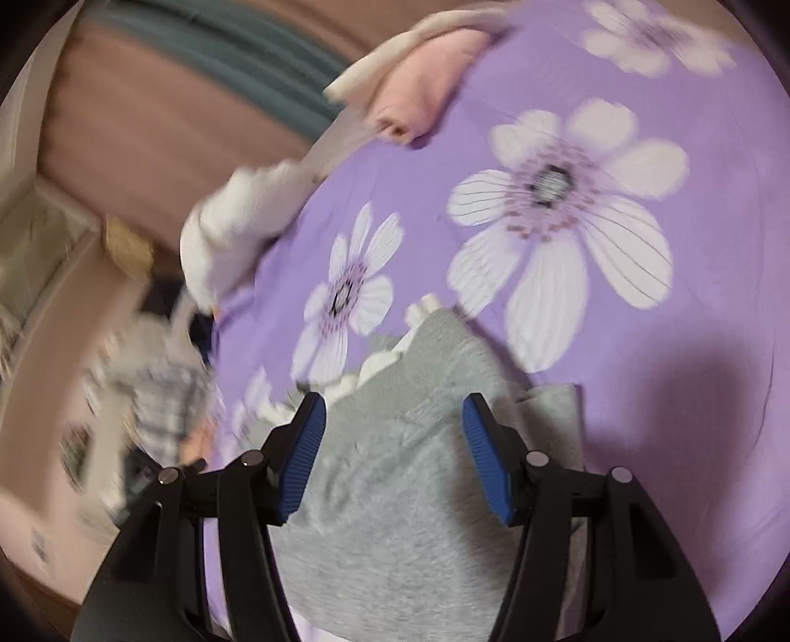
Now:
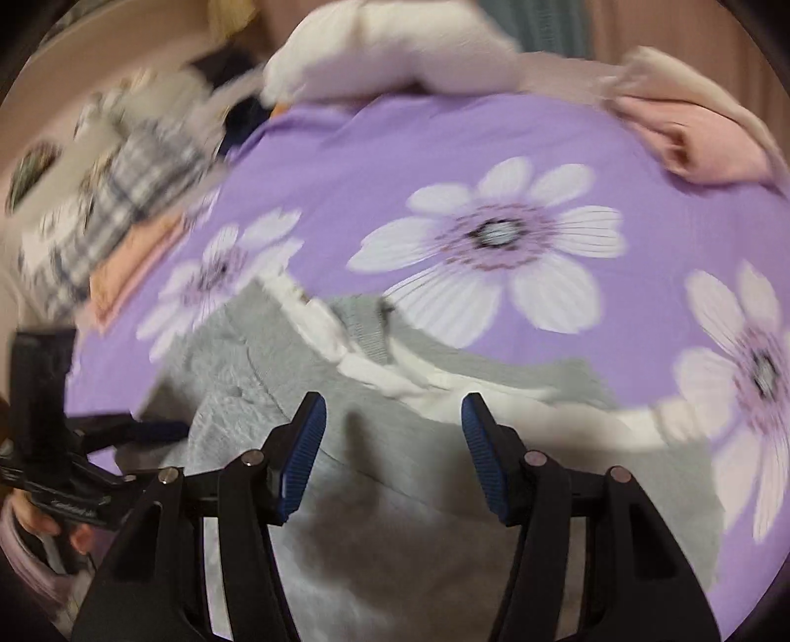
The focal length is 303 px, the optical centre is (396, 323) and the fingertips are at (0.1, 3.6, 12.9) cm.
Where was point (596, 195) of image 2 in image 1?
[377, 216]
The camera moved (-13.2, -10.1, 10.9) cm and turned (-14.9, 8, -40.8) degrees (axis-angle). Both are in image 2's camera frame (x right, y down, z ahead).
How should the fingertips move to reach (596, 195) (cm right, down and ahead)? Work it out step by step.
In image 1: (377, 216)
Lens distortion: too large to triangulate
Depth by eye ≈ 22.5 cm
Right of the camera ≈ 19.2 cm
Down from the camera ≈ -12.4 cm
Offset = (right, down, depth) - fingertips = (19.2, -12.4, 22.5) - (0.1, 3.6, 12.9) = (19.1, -16.0, 9.6) cm
Between the fingers? no
